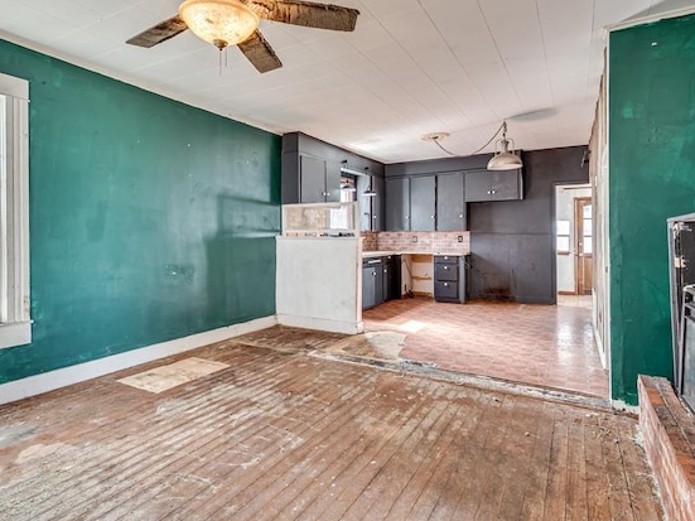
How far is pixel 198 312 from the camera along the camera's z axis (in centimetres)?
450

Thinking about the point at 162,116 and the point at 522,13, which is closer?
the point at 522,13

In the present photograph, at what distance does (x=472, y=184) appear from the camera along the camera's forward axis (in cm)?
740

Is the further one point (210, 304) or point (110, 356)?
point (210, 304)

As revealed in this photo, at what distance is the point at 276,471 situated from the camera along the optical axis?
2156 mm

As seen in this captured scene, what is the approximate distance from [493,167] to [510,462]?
3992mm

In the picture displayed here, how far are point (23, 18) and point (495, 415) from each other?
421 cm

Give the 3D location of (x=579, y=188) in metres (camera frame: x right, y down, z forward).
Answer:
(4.57, -1.43, 7.95)

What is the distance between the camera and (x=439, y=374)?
11.8ft

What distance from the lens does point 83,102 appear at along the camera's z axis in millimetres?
3333

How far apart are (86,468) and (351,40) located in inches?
126

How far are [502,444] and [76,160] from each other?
3.86m

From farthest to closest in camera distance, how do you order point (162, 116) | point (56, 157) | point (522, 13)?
point (162, 116) > point (56, 157) > point (522, 13)

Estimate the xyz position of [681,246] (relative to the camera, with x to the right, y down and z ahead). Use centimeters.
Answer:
(178, -8, 217)

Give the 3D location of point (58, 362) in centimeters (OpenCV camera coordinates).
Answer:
(-238, 84, 324)

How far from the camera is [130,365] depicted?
3.75m

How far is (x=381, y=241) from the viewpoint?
849cm

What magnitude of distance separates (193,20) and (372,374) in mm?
2970

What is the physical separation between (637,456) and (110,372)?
13.0 ft

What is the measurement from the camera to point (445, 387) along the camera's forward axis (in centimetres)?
331

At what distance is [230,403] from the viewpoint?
300 cm

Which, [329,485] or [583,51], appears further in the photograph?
[583,51]

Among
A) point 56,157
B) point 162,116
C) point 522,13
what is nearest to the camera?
point 522,13
